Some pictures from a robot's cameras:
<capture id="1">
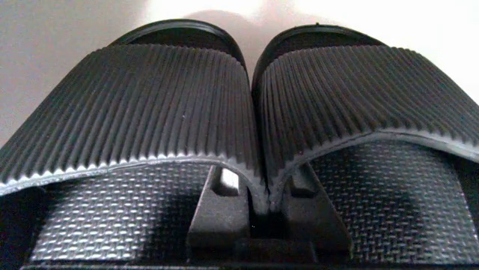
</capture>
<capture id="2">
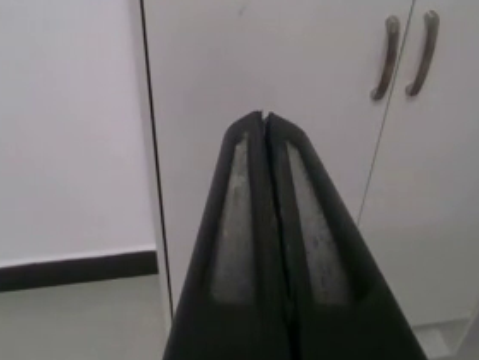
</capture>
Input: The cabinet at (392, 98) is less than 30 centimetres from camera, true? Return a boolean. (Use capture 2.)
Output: False
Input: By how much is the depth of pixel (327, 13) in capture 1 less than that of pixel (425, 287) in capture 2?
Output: 69.5 centimetres
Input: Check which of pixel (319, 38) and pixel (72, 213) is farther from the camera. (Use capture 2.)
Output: Pixel (72, 213)
